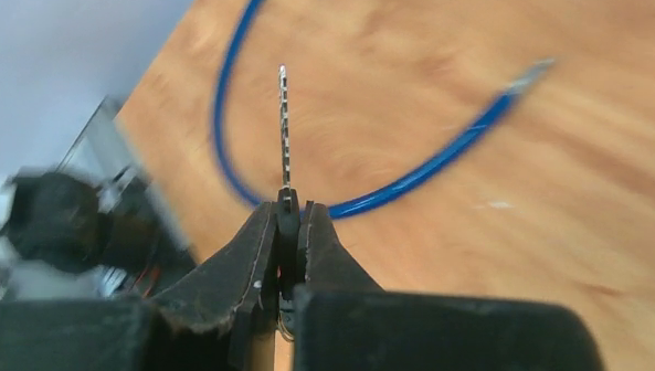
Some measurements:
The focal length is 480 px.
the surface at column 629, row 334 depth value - 256mm
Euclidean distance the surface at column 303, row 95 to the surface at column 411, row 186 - 159mm
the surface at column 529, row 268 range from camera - 293mm
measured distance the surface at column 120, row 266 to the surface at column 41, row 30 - 360mm
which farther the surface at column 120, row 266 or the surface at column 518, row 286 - the surface at column 120, row 266
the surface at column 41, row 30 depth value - 598mm
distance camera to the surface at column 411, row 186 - 352mm
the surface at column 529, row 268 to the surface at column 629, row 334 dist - 57mm
